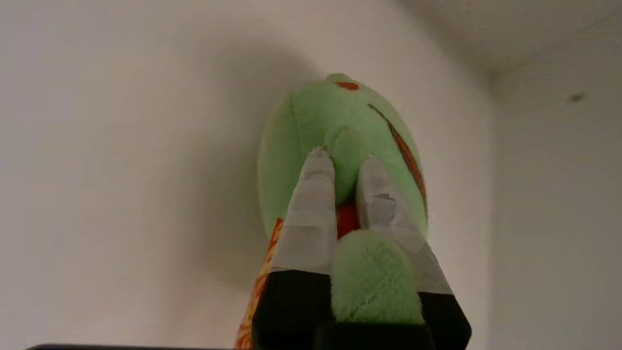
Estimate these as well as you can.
Q: Tell me how much more distant the surface at (270, 168) is than the soft green plush frog at pixel (341, 141).
[1] 3.0 cm [2] 5.1 cm [3] 1.8 cm [4] 8.7 cm
A: 1
Q: Tell me how much more distant the surface at (221, 47) is than the surface at (160, 260).
[1] 6.5 cm [2] 9.3 cm [3] 13.3 cm [4] 4.6 cm
A: 1
Q: Tell me how much more distant the surface at (481, 305) is than the surface at (115, 166).
[1] 8.1 cm [2] 14.9 cm
A: 2
